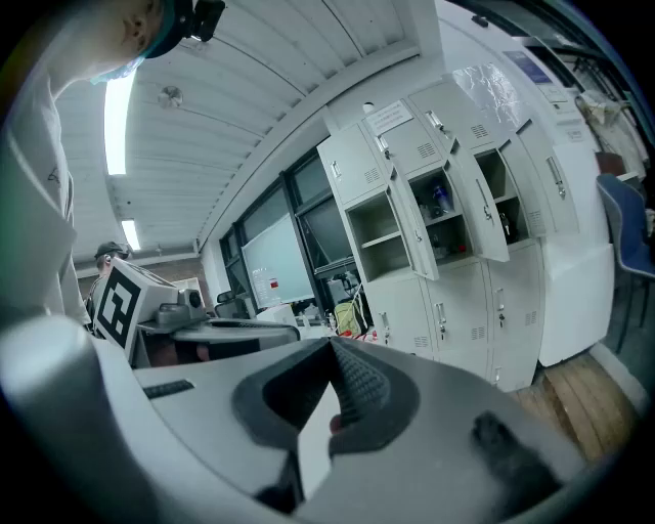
Input: i need the depth for the point at 200,210
(in metres)
Output: 2.69
Input: Does the camera see the point at 186,298 from a shorter distance than the point at 233,314? Reply YES or NO.
Output: YES
Input: Which would the camera see as farther away: the lockers located at 409,132 or the point at 342,277?
Output: point at 342,277
Input: For the point at 391,309 and the point at 247,149, whose distance to the camera is larger?
Output: point at 247,149
Input: How far from the camera would you say the point at 290,276 is in metres?
Output: 2.36
Input: How far apart, point to point, are the point at 186,298 and the lockers located at 409,132 in metres?
Output: 1.00
